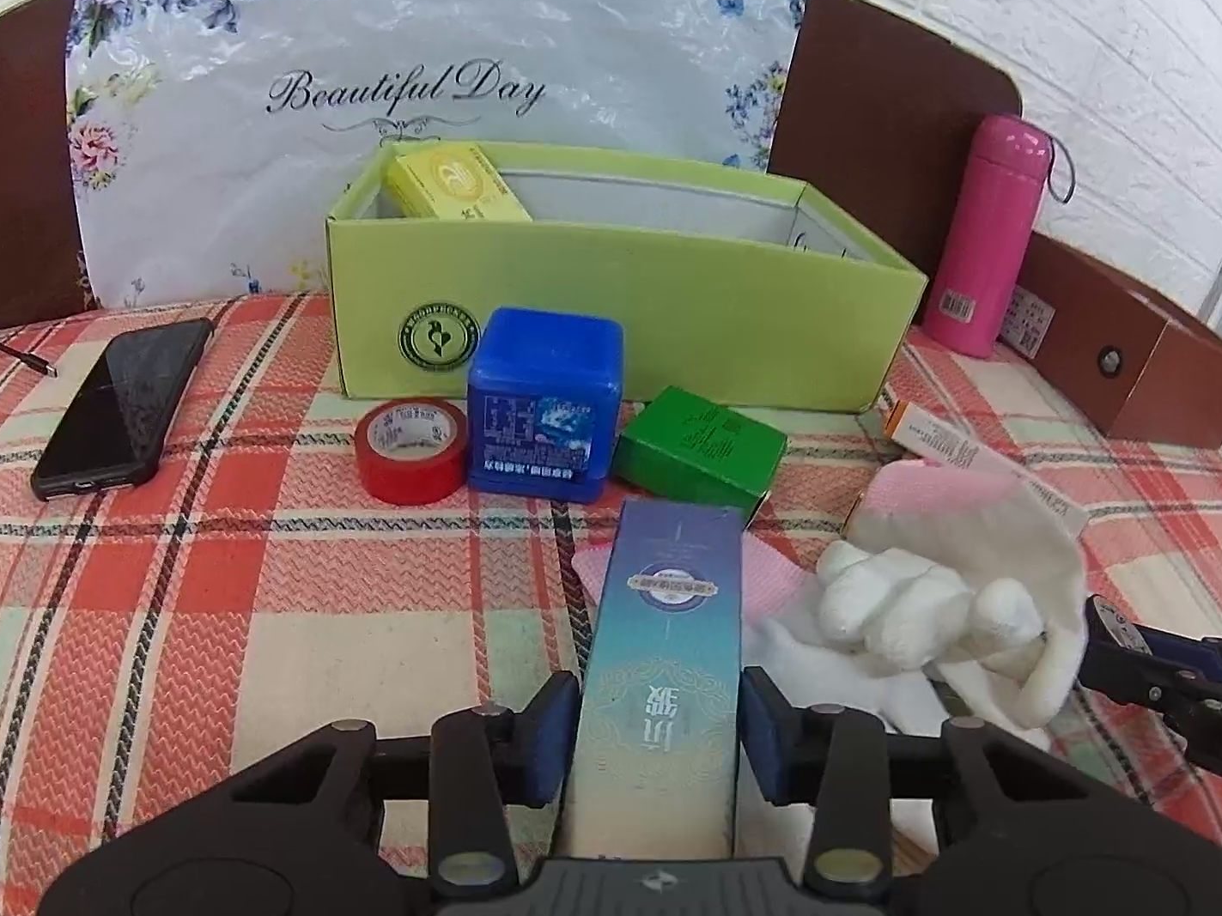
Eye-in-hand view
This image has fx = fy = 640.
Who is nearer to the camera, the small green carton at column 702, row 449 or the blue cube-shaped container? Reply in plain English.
The blue cube-shaped container is closest.
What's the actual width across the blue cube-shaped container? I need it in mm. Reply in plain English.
54 mm
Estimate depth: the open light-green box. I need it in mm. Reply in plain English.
Its depth is about 265 mm.
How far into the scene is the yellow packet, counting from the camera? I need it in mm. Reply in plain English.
298 mm or so.
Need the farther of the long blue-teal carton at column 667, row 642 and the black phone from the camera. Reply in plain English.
The black phone is deeper.
